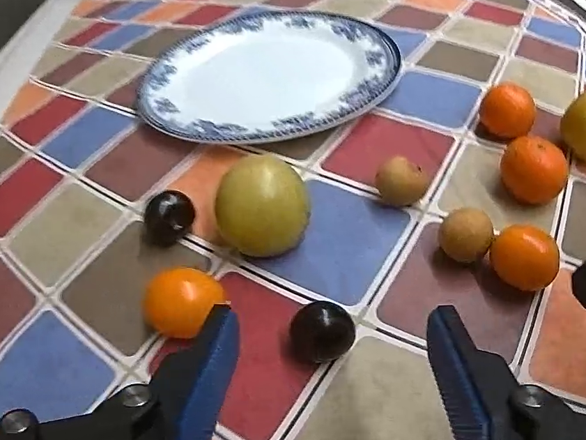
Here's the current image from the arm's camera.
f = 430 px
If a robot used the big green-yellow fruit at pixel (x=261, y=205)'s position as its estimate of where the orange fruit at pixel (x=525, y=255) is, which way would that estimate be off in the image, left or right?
Left.
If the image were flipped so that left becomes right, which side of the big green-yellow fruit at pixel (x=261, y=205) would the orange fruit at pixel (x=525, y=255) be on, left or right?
Left.
